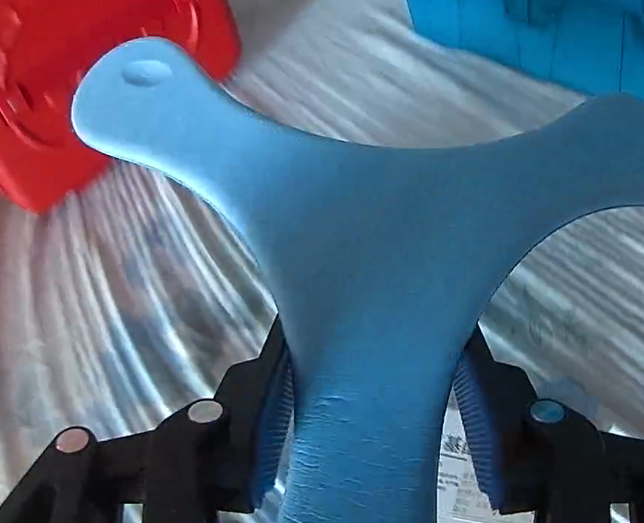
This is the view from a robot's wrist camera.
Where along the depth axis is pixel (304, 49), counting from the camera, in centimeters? 48.9 centimeters
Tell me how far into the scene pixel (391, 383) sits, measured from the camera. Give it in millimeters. 98 millimeters
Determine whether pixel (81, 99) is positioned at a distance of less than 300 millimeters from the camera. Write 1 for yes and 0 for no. 1
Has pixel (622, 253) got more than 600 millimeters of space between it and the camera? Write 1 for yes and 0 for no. 0
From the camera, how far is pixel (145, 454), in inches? 3.0 inches
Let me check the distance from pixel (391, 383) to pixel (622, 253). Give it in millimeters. 234 millimeters
